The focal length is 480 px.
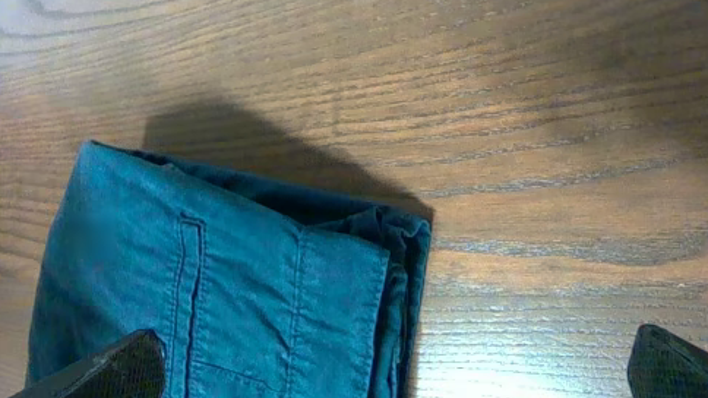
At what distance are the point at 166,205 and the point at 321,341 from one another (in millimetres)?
106

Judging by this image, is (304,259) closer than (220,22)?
Yes

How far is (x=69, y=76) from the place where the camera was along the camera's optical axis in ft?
1.327

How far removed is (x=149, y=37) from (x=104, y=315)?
0.199m

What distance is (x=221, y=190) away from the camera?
0.239 m

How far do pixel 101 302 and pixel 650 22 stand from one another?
310 mm

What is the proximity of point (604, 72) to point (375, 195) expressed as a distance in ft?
0.401

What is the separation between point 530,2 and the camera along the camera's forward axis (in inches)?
8.40

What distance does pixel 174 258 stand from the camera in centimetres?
25.0

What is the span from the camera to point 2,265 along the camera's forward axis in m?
0.433

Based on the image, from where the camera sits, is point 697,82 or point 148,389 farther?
point 697,82

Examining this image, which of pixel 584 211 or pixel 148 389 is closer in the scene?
pixel 148 389

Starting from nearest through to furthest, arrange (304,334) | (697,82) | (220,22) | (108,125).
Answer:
1. (697,82)
2. (304,334)
3. (220,22)
4. (108,125)

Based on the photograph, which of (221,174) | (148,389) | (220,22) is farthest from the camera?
(220,22)

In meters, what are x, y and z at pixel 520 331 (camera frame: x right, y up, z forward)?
(0.074, -0.059, 0.206)

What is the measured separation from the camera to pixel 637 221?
7.25 inches

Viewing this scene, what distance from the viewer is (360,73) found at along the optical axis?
0.259 meters

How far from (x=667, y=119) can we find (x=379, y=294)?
0.140 metres

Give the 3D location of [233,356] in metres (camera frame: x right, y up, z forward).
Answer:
(-0.058, -0.076, 0.237)

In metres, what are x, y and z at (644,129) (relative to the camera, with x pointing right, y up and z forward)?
(0.120, 0.029, 0.185)

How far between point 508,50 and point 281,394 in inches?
7.61

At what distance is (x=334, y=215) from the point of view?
251 mm

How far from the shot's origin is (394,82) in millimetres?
248
